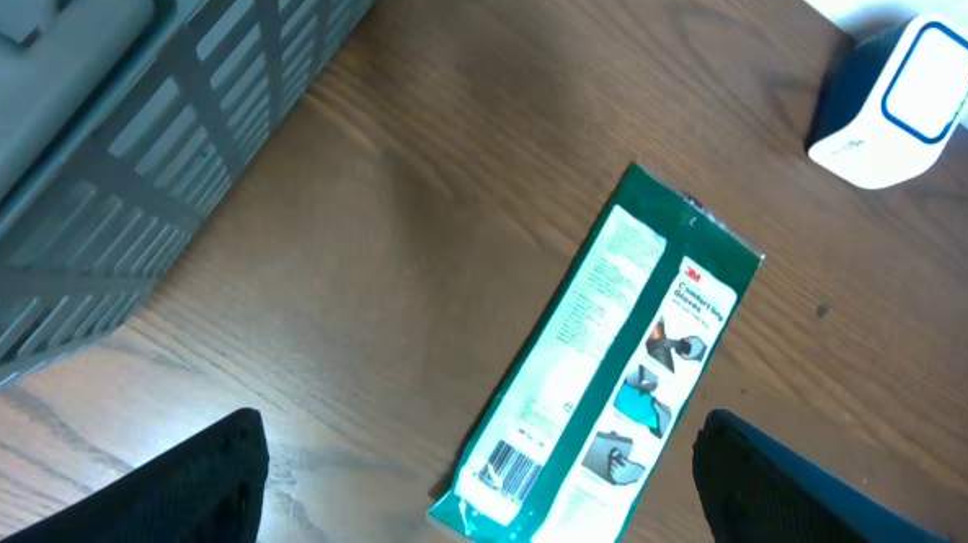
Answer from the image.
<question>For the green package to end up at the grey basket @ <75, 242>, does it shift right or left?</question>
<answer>left</answer>
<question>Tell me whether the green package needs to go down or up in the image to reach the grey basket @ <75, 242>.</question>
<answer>up</answer>
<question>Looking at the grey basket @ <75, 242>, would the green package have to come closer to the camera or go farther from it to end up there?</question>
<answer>closer</answer>
